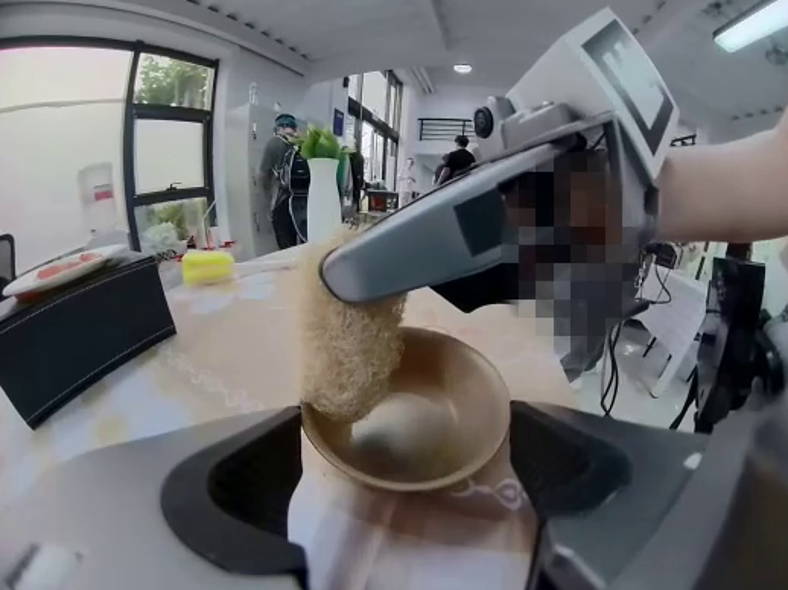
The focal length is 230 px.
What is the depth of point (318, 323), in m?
0.116
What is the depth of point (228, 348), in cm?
19.8
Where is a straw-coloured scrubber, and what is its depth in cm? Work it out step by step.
Pixel: (350, 355)
Endpoints: (298, 323), (400, 323)
Size in the image = 400 - 298 = 102 px
Actual size: about 5.6 cm
Distance = focal length * actual size / size in the image = 230 * 5.6 / 102 = 12.6 cm
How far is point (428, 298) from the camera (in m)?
0.348
